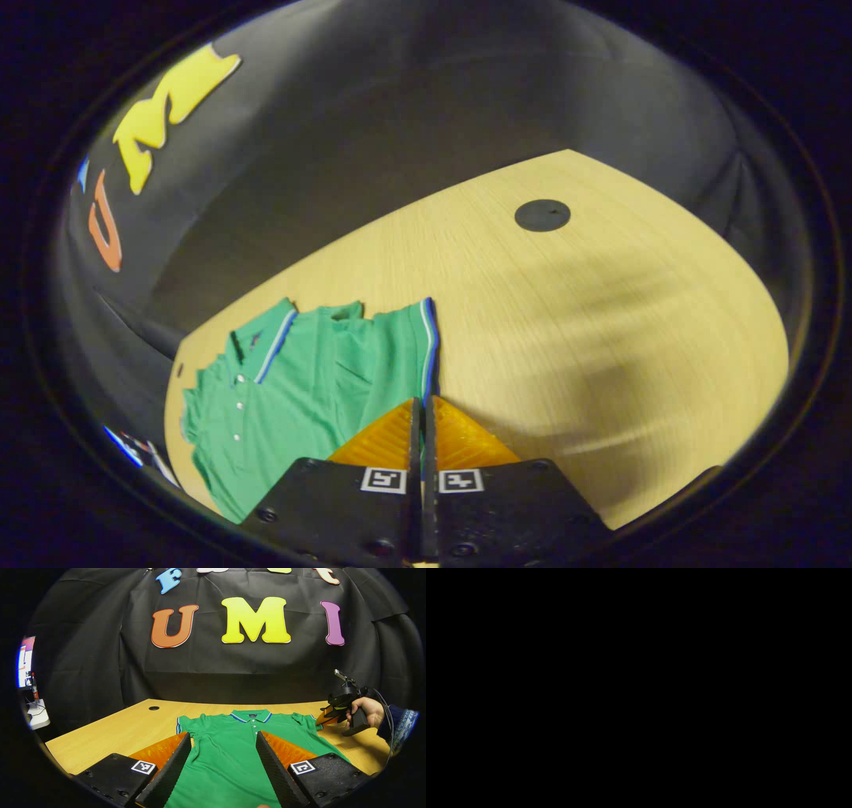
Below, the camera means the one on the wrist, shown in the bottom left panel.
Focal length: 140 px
Prompt: From where this photo was taken, how far away is the wooden table near (126,731) (cm)? Return JSON.
Response: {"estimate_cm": 37.6}

Prompt: Let me know the depth of the green polo shirt near (224,770). (Unit: cm) Return JSON.
Response: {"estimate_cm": 23.6}

Prompt: From the camera, how far is point (121,713) (cm)? Return JSON.
Response: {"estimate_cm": 51.2}

Prompt: How far apart, point to point, are the wooden table near (126,731) and the green polo shirt near (224,770) (cm)? Return JSON.
Response: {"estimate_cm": 34.9}

Prompt: What depth does the camera see point (233,729) at (cm)? Return JSON.
Response: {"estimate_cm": 40.7}

Prompt: Seen from the camera, which is farther off, point (299,697) or point (336,732)? Return JSON.
Response: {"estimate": "point (299,697)"}

Prompt: Tell which is farther away: point (229,732) or point (313,653). Return JSON.
Response: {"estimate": "point (313,653)"}

